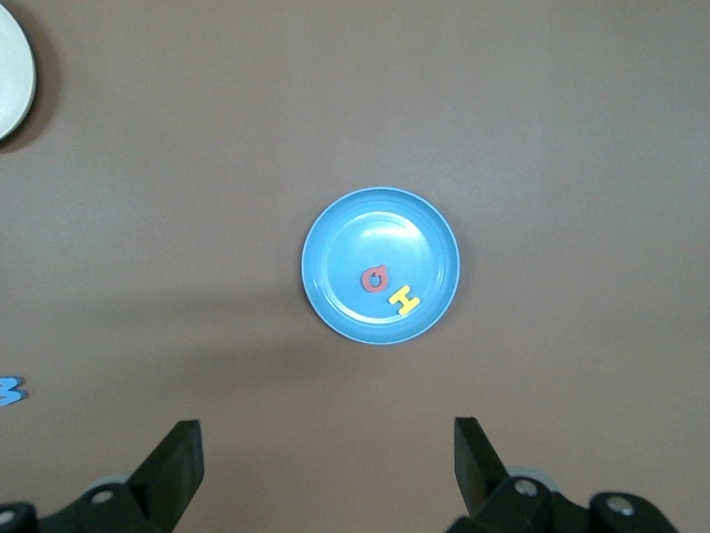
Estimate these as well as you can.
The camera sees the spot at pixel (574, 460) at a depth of 58 centimeters.
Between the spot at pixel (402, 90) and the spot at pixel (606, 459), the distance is 56 centimeters.
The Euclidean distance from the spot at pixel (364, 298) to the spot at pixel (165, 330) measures 27 centimeters.
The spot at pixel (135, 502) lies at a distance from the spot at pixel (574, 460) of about 63 centimeters.
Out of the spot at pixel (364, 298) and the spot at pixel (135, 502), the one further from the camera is the spot at pixel (364, 298).
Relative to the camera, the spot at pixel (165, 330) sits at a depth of 57 centimeters.
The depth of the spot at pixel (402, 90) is 54 centimeters.
